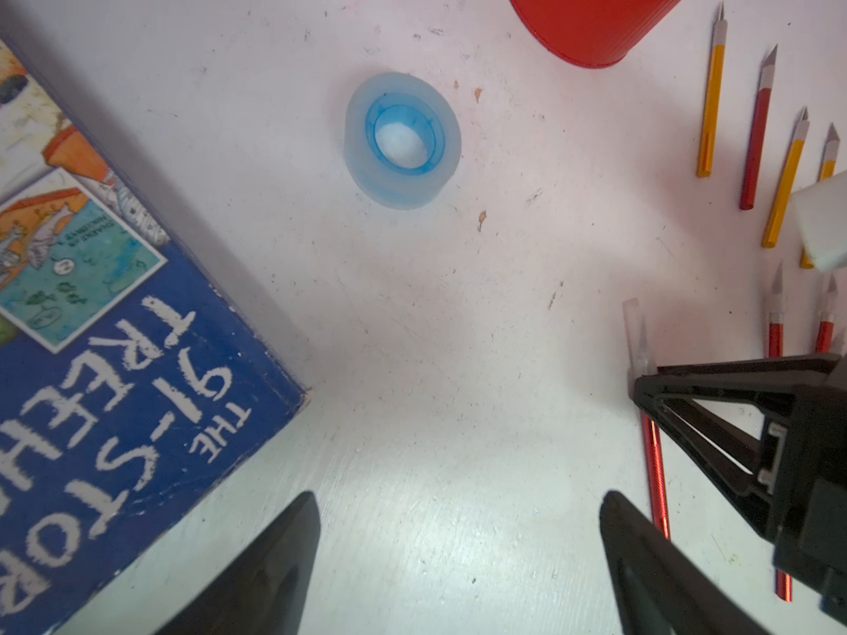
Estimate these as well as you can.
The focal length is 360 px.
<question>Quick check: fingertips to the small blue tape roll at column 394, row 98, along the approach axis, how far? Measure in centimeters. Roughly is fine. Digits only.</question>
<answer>11</answer>
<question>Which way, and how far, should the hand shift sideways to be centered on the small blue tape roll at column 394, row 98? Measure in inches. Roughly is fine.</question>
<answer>left: 1</answer>
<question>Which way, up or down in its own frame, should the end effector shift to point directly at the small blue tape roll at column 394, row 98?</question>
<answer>up</answer>
